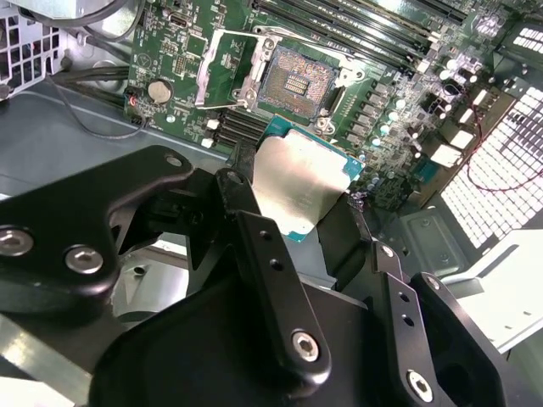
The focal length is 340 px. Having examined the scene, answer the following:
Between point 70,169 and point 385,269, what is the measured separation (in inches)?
9.16

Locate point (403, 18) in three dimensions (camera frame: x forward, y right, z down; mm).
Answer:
(264, 106, -146)

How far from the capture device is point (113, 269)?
0.06 m

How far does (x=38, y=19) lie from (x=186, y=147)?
0.15m

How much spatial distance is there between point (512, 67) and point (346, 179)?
22.9 cm

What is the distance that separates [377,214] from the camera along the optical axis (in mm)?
359

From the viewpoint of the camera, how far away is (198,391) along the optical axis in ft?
0.18

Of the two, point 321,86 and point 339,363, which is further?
point 321,86

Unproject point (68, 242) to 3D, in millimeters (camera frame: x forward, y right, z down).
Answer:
(63, -38, 8)

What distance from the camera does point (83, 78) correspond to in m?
0.31

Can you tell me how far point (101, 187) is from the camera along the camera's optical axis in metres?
0.08

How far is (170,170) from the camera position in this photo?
98 millimetres

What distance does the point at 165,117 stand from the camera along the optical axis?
32.2 centimetres

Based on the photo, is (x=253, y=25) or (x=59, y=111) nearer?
(x=253, y=25)

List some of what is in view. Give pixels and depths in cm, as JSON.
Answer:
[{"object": "cpu", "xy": [299, 174], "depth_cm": 14.1}, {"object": "cover", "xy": [227, 68], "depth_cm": 29.3}, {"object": "coin battery", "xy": [157, 90], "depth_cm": 30.1}]

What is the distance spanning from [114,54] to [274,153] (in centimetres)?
24.5

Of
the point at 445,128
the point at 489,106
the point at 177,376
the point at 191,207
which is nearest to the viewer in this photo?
the point at 177,376

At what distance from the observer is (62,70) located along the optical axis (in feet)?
1.01
